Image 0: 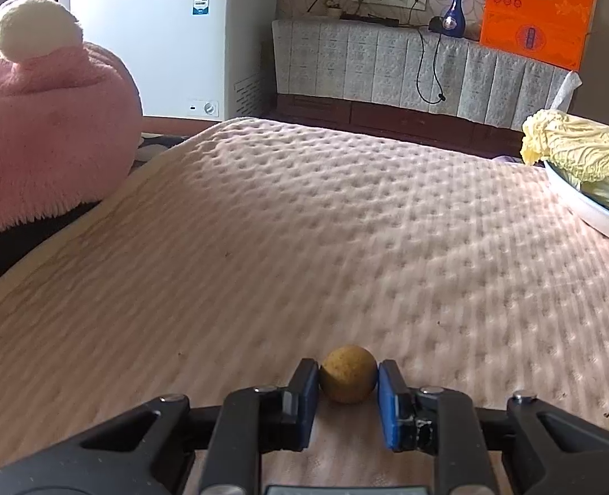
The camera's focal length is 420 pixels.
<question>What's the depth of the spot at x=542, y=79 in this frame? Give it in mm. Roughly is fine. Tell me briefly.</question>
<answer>The camera is 1308 mm from the spot at x=542, y=79.</answer>
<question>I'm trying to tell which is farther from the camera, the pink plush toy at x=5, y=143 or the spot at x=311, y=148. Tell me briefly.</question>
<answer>The spot at x=311, y=148 is the farther one.</answer>
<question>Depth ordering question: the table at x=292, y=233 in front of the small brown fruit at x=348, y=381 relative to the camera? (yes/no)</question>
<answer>No.</answer>
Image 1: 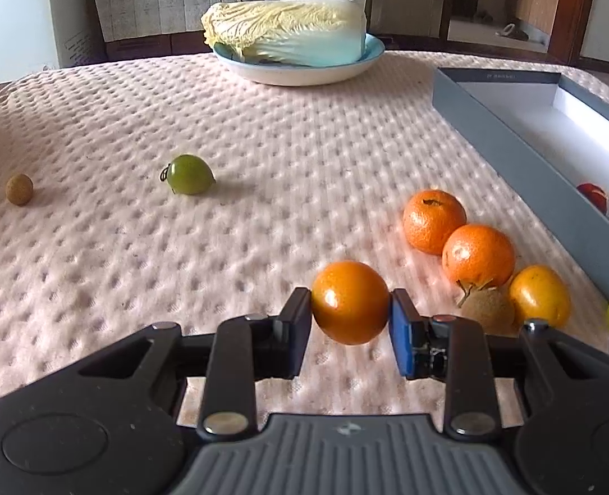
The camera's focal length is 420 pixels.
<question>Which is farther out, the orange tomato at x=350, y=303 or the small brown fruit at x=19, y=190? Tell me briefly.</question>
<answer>The small brown fruit is the farther one.</answer>
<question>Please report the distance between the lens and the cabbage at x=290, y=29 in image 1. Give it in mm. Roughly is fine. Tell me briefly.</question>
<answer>Its depth is about 412 mm.</answer>
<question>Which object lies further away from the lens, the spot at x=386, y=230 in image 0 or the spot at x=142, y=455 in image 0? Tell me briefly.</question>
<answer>Farther: the spot at x=386, y=230 in image 0</answer>
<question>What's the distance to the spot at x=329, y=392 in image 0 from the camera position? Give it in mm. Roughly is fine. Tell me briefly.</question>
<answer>Looks like 152 mm.</answer>
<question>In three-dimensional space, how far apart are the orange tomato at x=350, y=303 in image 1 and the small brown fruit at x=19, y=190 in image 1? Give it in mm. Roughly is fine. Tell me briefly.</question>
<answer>I get 270 mm.</answer>
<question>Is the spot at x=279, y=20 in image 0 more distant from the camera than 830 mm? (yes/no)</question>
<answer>Yes.</answer>
